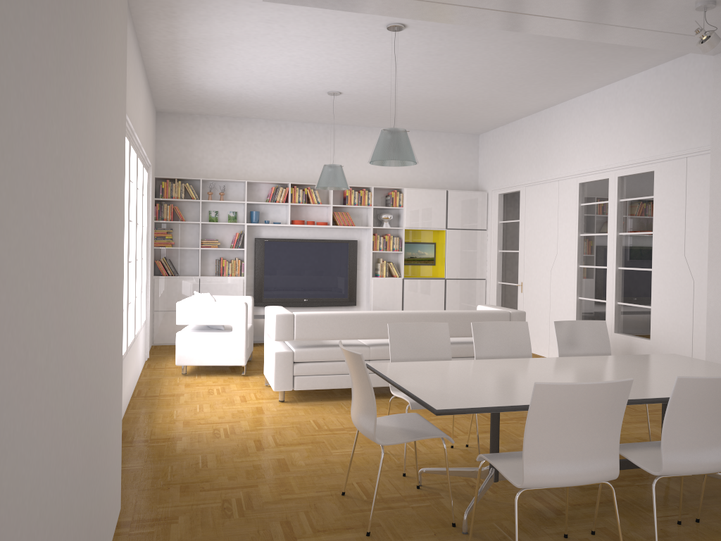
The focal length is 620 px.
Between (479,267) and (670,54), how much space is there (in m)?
4.86

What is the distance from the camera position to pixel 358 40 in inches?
240

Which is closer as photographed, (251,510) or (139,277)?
(251,510)

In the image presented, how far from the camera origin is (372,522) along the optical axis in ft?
11.0

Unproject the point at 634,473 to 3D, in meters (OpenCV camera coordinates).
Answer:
(1.82, 1.44, 4.16)

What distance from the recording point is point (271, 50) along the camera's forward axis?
21.1ft

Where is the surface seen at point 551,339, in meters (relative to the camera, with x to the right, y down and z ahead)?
(2.64, 1.13, 8.63)

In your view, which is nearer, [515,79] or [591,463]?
[591,463]

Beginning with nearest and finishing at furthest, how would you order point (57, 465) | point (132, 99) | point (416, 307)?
1. point (57, 465)
2. point (132, 99)
3. point (416, 307)

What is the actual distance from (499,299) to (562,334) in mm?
5366

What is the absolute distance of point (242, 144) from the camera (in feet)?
32.3

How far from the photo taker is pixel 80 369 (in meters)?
2.11

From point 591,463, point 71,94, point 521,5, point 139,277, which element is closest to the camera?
point 71,94

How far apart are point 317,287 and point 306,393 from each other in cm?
382

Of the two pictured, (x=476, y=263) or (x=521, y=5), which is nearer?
(x=521, y=5)

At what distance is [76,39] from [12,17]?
2.43 feet

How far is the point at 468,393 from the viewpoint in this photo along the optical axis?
325 cm

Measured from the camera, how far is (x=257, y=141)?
9.90 m

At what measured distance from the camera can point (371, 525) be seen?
3302 millimetres

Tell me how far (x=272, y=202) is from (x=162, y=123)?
2034mm

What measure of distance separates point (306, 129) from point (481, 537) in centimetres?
788

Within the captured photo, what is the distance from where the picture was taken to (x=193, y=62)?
691cm

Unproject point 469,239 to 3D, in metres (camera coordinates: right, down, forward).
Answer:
(1.83, -0.29, 10.46)
